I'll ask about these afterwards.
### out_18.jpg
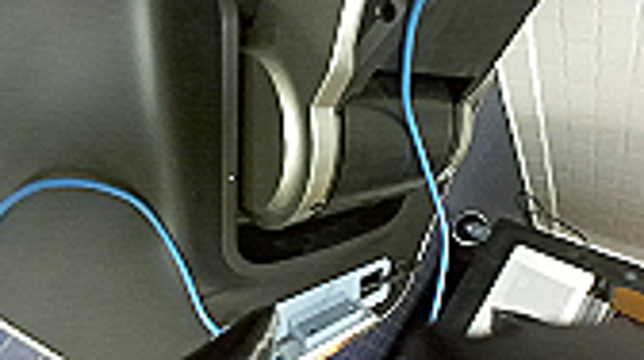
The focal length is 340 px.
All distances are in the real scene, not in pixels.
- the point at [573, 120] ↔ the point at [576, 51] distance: 304 mm.
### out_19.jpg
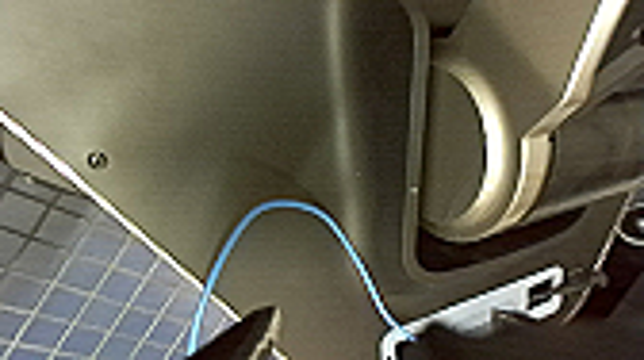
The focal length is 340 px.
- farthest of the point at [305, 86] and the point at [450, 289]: The point at [450, 289].
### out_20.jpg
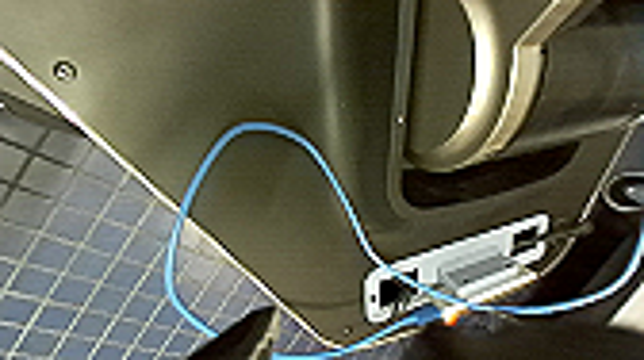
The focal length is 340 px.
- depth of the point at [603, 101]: 194 mm.
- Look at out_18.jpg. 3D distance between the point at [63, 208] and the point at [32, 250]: 26 mm.
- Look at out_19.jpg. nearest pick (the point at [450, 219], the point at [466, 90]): The point at [466, 90].
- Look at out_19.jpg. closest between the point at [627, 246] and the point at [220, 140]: The point at [220, 140].
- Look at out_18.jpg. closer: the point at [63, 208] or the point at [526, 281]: The point at [63, 208].
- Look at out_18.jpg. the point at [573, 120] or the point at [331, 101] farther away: The point at [573, 120].
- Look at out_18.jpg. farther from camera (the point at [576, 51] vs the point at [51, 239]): The point at [576, 51].
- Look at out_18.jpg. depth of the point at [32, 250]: 185 mm.
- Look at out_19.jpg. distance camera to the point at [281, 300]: 235 mm.
